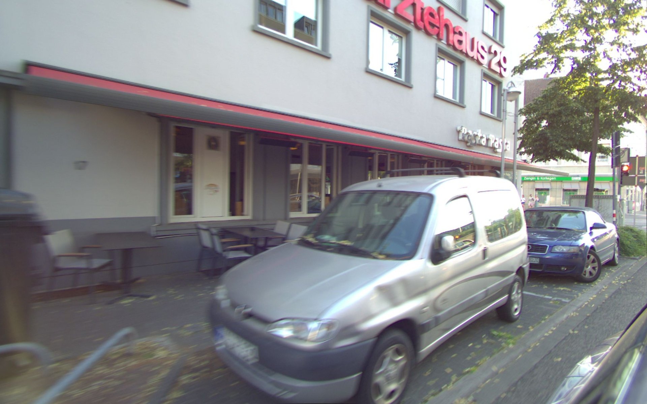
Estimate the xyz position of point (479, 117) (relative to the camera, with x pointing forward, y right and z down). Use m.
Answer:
(13.08, 6.25, -3.02)

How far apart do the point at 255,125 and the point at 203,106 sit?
0.74 metres

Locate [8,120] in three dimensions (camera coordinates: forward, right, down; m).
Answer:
(4.42, -4.10, -0.99)

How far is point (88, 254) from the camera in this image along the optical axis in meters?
4.33

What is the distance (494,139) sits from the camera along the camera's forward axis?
13592mm

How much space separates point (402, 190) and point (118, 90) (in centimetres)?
313

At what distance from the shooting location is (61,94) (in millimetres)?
3267

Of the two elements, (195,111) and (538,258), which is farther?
(538,258)

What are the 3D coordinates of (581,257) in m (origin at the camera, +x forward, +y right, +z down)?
(5.89, 4.62, 1.01)

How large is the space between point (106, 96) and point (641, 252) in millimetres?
12461

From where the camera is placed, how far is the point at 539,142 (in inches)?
452

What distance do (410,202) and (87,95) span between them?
352 cm

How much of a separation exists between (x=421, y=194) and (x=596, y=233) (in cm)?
554

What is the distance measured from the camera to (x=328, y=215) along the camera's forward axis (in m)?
3.55

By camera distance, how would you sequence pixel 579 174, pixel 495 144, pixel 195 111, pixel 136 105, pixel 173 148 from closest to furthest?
1. pixel 136 105
2. pixel 195 111
3. pixel 173 148
4. pixel 495 144
5. pixel 579 174

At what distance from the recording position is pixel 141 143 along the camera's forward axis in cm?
549

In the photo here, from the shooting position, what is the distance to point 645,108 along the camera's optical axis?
9.56 metres

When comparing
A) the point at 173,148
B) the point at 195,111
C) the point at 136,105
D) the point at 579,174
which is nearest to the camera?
the point at 136,105

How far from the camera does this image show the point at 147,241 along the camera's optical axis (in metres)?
5.43

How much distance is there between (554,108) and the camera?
10.9 meters

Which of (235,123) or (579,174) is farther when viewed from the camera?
(579,174)

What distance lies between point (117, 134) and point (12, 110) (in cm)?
123

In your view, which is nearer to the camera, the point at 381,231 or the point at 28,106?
the point at 381,231
